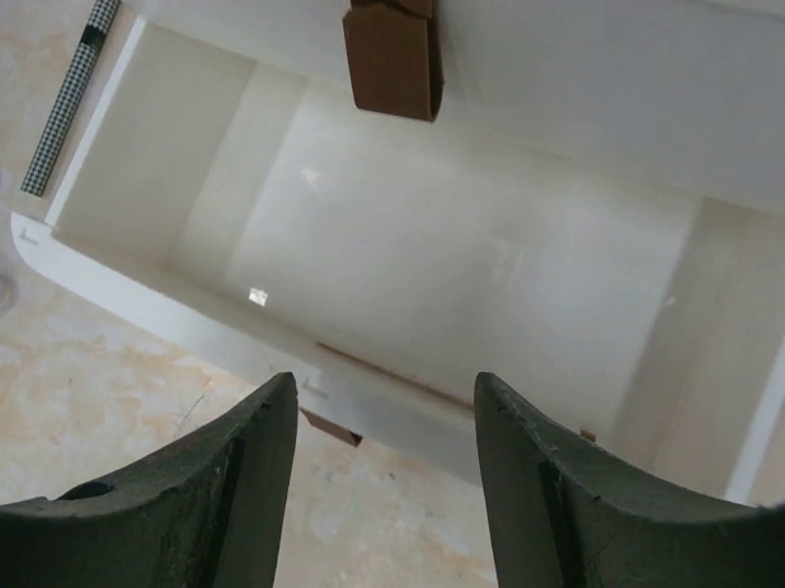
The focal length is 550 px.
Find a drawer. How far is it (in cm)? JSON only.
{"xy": [382, 254], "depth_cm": 24.0}
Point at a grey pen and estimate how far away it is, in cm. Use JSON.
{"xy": [73, 89], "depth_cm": 28.7}
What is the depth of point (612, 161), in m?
0.155
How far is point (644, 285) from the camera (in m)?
0.218
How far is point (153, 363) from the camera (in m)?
0.265
